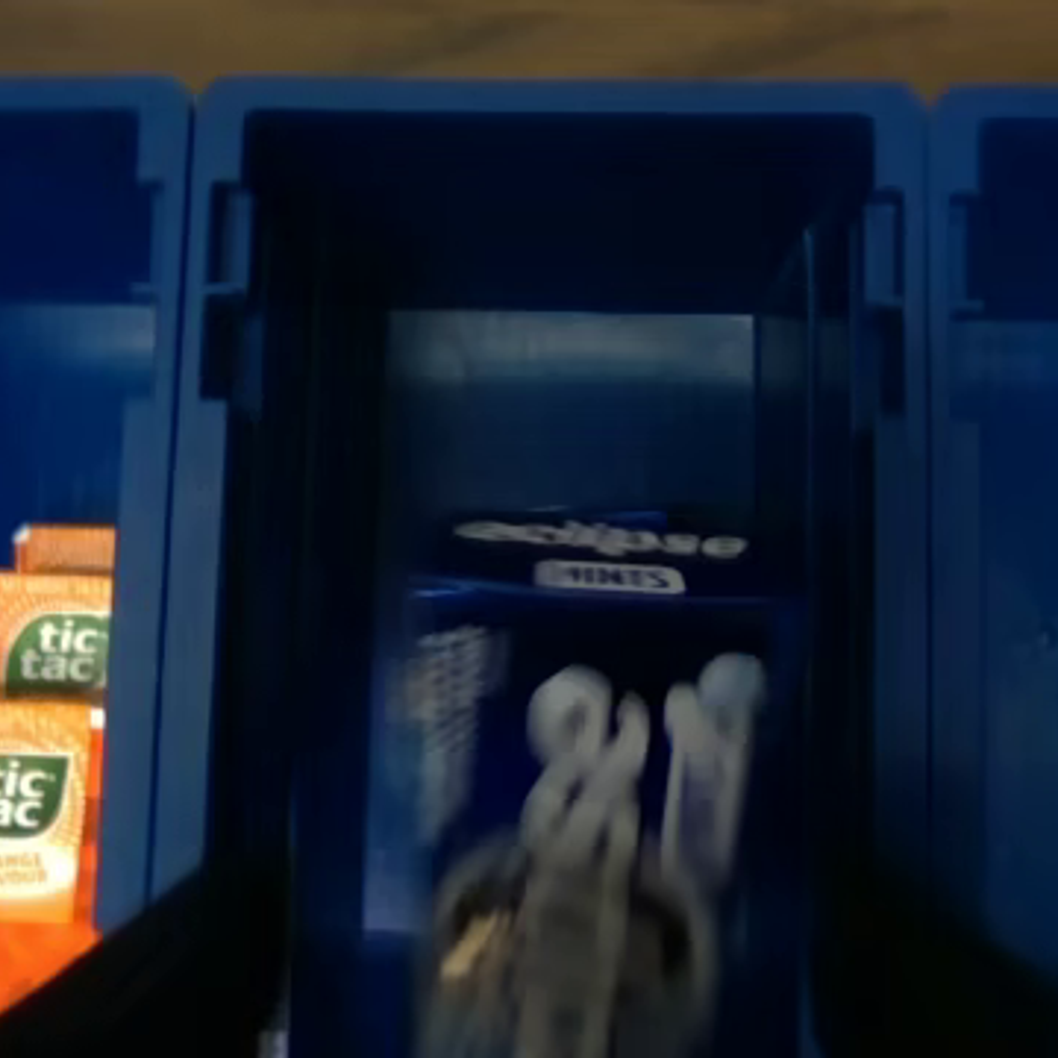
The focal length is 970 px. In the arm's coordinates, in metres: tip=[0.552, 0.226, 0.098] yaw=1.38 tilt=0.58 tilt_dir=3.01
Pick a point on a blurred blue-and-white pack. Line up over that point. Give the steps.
Blurred blue-and-white pack: pixel (574, 839)
Spot straight below the gripper: (584, 751)
Offset right in the picture ~ -0.001 m
Offset up in the picture ~ -0.015 m
Picture right, in the arm's axes = (cos(yaw), sin(yaw)) = (cos(1.38), sin(1.38)) = (0.190, 0.982)
Picture up, in the arm's axes = (-sin(yaw), cos(yaw)) = (-0.982, 0.190)
Move = offset right * picture right + offset up * picture up = -0.001 * (0.190, 0.982) + (-0.015) * (-0.982, 0.190) = (0.015, -0.004) m
Target = tip + move = (0.552, 0.226) + (0.015, -0.004) = (0.567, 0.222) m
Length of the move = sqrt(0.015**2 + (-0.004)**2) = 0.016 m
Lined up before moving (within 0.02 m)? 0.016 < 0.02, so yes
